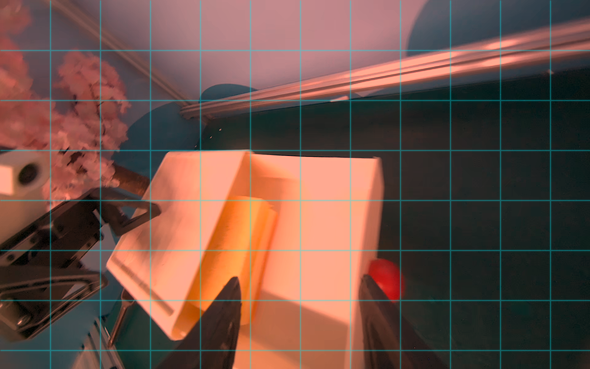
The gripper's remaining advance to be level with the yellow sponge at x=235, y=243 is 11.1 centimetres.
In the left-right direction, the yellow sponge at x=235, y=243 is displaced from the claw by 6.7 centimetres to the left.
